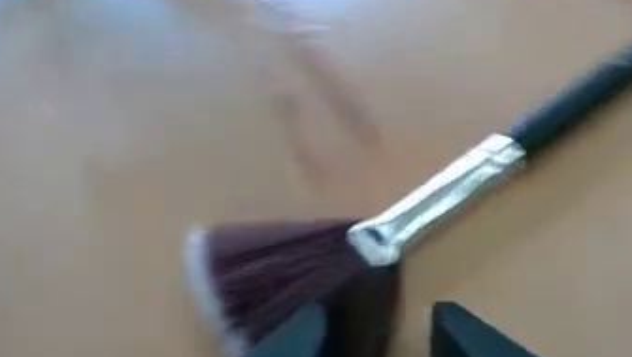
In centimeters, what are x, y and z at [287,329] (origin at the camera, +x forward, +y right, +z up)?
(9.1, -0.4, -2.3)

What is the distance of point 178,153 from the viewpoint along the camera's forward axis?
0.144 m

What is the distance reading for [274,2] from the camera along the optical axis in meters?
0.174

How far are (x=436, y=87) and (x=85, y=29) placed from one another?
102 mm

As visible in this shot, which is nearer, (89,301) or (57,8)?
(89,301)

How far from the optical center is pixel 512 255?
0.379 feet

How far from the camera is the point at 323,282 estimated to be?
11.5 centimetres

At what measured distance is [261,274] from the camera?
0.388 ft

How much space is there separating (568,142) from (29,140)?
128 millimetres

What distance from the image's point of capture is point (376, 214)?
12.3 centimetres

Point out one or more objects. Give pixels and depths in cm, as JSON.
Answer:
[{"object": "fan brush", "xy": [468, 184], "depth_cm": 12.4}]

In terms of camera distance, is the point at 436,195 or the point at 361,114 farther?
the point at 361,114

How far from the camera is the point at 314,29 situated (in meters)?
0.165

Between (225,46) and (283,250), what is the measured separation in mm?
69

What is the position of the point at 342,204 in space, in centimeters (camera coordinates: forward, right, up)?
(12.7, 0.5, -0.6)

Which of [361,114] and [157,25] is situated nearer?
[361,114]

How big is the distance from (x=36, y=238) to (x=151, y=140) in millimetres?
34

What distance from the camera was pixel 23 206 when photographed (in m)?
0.140
